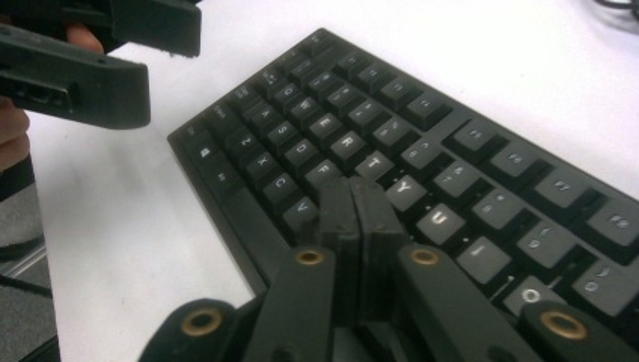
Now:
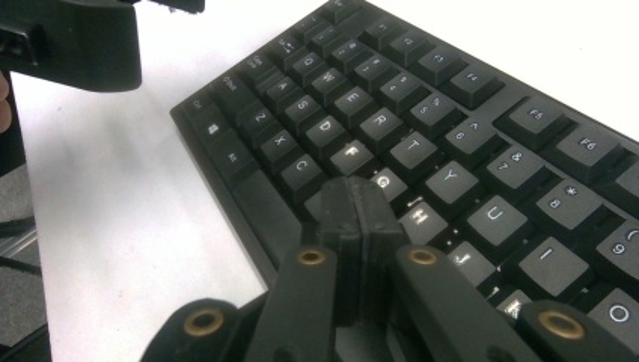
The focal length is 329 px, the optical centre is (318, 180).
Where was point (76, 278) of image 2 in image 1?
[82, 288]
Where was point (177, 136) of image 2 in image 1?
[173, 159]
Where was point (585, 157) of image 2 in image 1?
[512, 169]
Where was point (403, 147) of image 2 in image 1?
[365, 164]
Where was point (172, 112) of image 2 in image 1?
[169, 138]
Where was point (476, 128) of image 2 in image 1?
[427, 147]
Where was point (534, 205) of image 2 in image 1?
[471, 210]
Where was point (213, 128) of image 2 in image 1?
[205, 152]
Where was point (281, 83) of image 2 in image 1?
[264, 111]
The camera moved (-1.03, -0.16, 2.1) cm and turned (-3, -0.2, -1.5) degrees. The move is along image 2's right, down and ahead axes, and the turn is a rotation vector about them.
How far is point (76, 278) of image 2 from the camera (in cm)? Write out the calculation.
In image 1: (82, 288)
Lens distortion: small
Without the rotation = (82, 288) rotated by (3, 0.2, 1.5) degrees = (85, 263)
Parallax in y = 263 - 278 = -15 px
Pixels from centre = 263 - 180 = 83 px
Depth = (focal length * move down - pixels from centre * move ahead) / parallax = (329 * (-0.16) - 83 * 2.1) / (-15) = (-52.64 - 174.3) / (-15) = -226.94 / (-15) = 15.1 cm
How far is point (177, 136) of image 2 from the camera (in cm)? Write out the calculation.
In image 1: (173, 159)
Lens distortion: small
Without the rotation = (173, 159) rotated by (3, 0.2, 1.5) degrees = (174, 138)
Parallax in x = 174 - 177 = -3 px, too small to triangulate
Depth: about 19.2 cm
